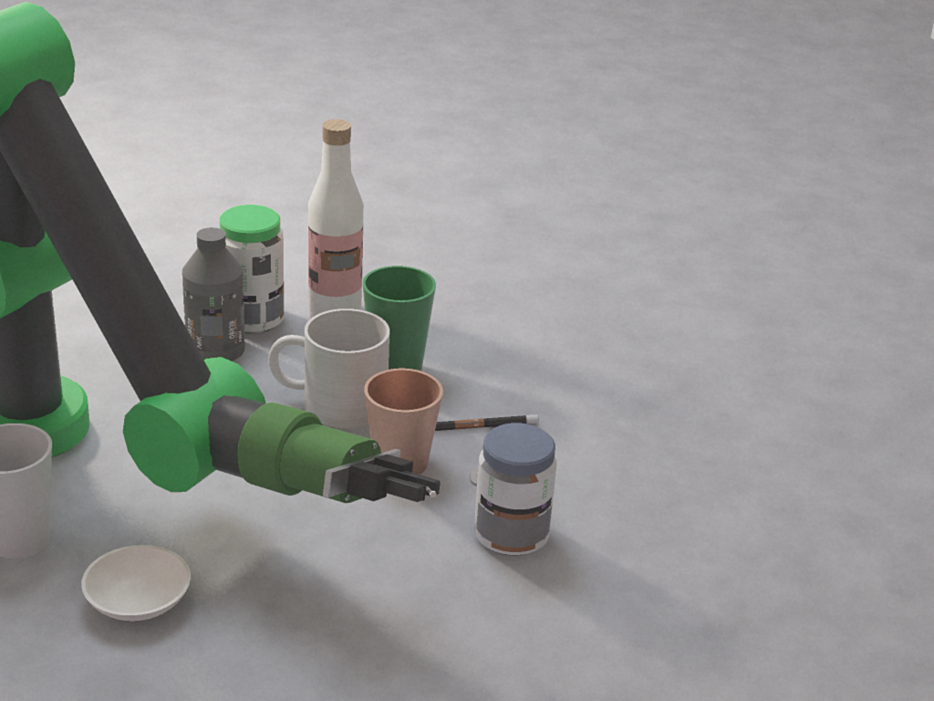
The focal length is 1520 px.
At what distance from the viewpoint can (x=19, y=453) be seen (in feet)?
4.41

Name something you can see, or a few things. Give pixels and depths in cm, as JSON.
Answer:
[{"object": "mug", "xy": [337, 370], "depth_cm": 149.4}, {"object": "bowl", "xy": [136, 582], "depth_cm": 131.1}]

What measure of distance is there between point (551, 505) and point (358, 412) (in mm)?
254

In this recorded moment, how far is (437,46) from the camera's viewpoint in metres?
2.45

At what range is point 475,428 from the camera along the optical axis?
5.062 feet

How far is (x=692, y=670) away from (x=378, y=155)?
1.03 metres

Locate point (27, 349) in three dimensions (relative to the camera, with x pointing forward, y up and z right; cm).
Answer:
(141.4, 0.1, -40.8)

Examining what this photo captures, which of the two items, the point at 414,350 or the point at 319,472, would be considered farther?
the point at 414,350

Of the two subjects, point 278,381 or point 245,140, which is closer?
point 278,381

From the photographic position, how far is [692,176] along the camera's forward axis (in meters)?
2.08

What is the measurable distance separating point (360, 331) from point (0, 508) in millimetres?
422

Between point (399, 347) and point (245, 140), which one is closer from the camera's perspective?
point (399, 347)

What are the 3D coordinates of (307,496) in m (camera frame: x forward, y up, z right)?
(1.432, -0.138, -0.150)

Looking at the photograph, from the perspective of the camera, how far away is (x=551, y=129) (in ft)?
7.20

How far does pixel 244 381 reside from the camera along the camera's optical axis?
133.1cm

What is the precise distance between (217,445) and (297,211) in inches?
27.43

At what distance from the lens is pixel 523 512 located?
4.403 feet

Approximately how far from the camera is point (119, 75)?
2.28 m
